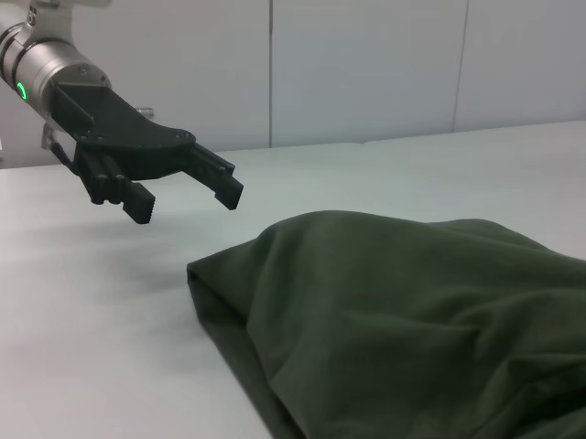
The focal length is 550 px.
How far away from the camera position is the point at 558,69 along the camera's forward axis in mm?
1137

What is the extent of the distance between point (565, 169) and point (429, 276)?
56.2 centimetres

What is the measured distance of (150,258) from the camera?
18.48 inches

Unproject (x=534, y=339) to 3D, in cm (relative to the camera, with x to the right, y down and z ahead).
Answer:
(11.8, 6.0, 28.0)

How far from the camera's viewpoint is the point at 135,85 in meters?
0.819

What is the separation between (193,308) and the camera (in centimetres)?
38.6

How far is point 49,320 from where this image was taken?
1.213 feet

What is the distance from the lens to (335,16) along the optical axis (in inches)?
35.81

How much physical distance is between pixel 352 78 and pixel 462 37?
0.768ft

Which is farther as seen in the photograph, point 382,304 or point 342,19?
point 342,19

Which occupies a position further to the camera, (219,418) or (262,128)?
(262,128)

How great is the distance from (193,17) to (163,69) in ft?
0.289

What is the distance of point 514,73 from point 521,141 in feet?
0.616

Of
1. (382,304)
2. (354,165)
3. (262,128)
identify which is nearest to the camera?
(382,304)

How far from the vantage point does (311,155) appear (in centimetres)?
85.7

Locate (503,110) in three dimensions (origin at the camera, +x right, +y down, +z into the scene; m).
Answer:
(0.408, -0.221, 1.115)

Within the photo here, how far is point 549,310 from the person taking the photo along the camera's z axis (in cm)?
28.8

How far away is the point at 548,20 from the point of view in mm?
1085

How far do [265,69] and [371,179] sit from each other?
0.953 ft

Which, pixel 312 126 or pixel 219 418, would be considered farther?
pixel 312 126

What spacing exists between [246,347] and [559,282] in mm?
186

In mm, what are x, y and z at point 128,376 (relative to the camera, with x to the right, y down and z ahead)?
(-95, 87, 312)

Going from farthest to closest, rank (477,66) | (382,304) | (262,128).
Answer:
1. (477,66)
2. (262,128)
3. (382,304)
